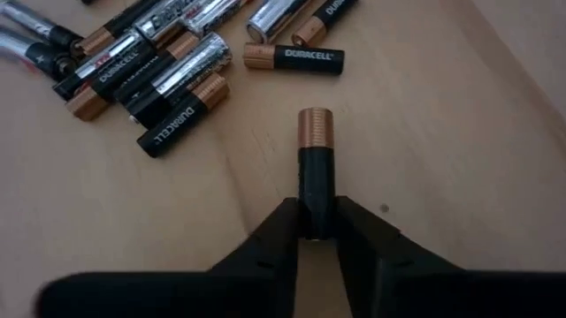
How far does the camera sit from pixel (476, 47)?
[A] 1 in [B] 2 in [C] 11 in [D] 5 in
=> D
Tell me how far into the scene pixel (214, 71) sits, measured from the camera.
[A] 17 in [B] 9 in [C] 32 in [D] 5 in
=> D
Estimate depth: pixel (379, 37).
[A] 50 in [B] 11 in [C] 5 in [D] 23 in
=> C
Checking: how far is pixel (201, 73) from my camera right now? Round it.
=> 5 in
Checking: how far is pixel (452, 77) from pixel (283, 51)?
[A] 6 in [B] 12 in [C] 3 in
=> C
How far does pixel (367, 95) lie from the point of view of this shot?
[A] 5 in [B] 3 in [C] 8 in [D] 12 in
=> A
